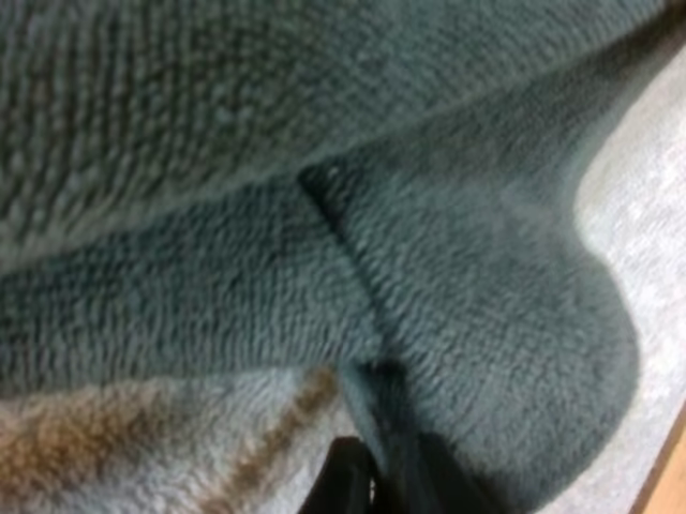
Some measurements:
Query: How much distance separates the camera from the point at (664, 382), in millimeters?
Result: 216 mm
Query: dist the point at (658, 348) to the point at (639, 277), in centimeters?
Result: 2.8 cm
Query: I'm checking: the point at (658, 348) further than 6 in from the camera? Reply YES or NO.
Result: YES
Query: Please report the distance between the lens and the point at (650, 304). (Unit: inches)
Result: 8.1 in
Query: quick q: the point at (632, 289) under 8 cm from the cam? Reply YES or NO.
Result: NO
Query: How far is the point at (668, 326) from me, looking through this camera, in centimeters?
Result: 21.5 cm
